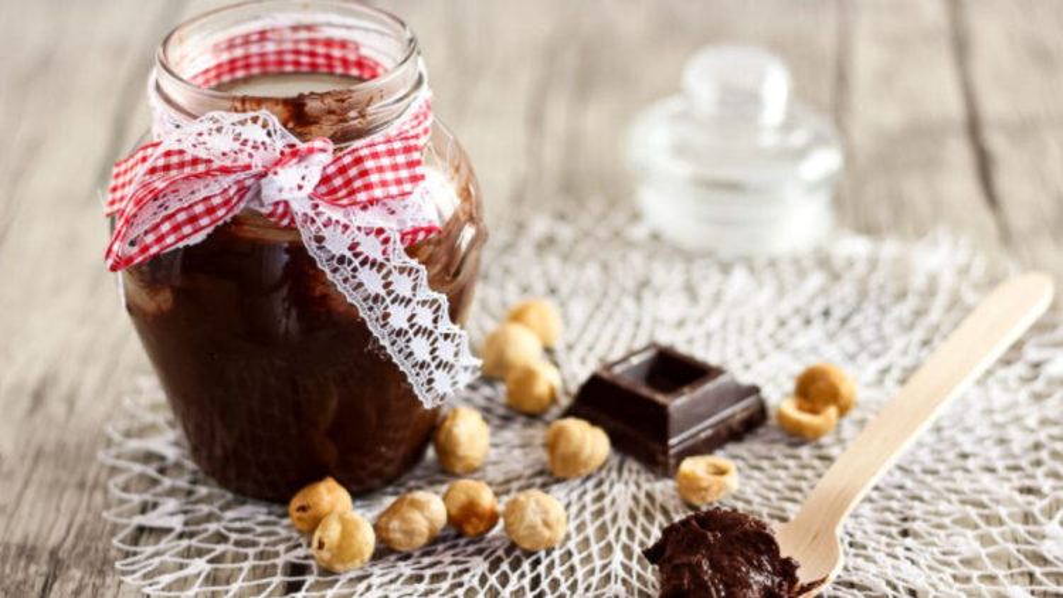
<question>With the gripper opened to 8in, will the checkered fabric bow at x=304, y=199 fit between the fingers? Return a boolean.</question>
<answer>True</answer>
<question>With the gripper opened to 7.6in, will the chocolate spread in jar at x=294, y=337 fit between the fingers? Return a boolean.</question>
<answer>True</answer>
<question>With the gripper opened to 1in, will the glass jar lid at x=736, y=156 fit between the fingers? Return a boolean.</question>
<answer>False</answer>
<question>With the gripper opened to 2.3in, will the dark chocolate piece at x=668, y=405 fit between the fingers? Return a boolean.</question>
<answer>True</answer>
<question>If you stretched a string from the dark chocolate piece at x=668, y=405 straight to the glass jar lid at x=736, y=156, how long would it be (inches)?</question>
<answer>4.9</answer>
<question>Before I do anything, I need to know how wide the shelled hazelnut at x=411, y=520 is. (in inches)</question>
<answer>0.4</answer>
